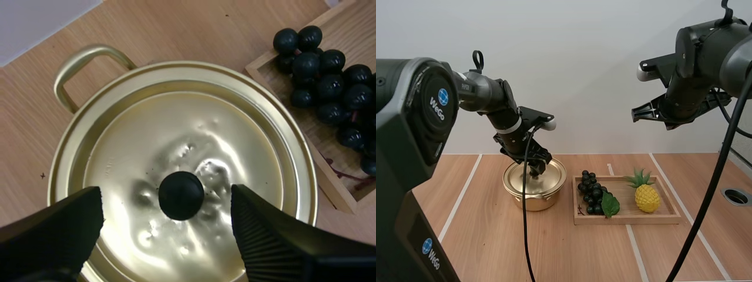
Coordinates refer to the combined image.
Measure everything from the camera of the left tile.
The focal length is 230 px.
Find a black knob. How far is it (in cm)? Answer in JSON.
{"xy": [181, 195], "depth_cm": 12.1}
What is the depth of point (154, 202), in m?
0.14
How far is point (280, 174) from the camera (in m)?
0.15
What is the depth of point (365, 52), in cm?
22.5
